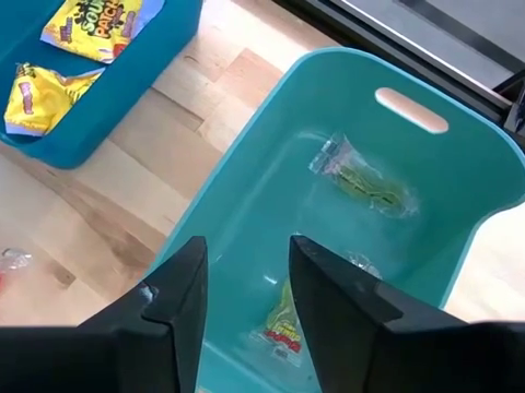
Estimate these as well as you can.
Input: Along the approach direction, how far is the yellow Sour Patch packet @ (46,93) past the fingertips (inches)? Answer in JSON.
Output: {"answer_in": 7}
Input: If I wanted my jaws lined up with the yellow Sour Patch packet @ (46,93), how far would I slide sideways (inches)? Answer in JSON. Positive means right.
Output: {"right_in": -5}
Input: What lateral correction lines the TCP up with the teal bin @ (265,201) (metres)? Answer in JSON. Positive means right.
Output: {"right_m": 0.02}
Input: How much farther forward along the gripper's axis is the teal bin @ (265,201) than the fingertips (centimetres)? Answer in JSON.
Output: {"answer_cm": 14}
